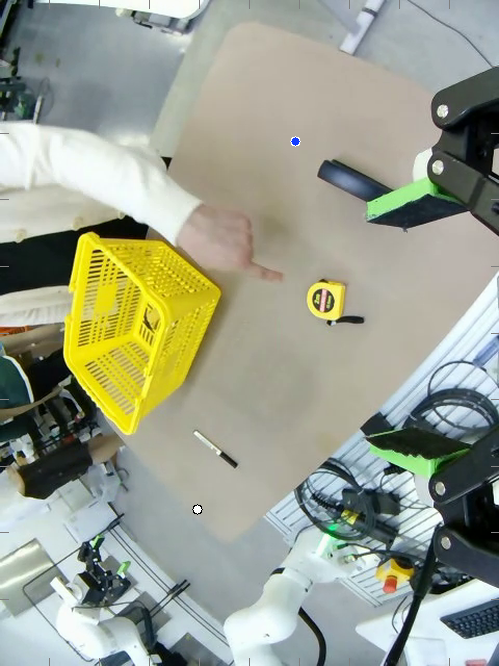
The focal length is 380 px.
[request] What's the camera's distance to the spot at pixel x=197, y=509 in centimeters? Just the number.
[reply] 103.9
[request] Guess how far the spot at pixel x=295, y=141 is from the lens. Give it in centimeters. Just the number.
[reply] 54.6
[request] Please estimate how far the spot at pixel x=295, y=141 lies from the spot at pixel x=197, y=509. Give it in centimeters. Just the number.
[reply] 100.0
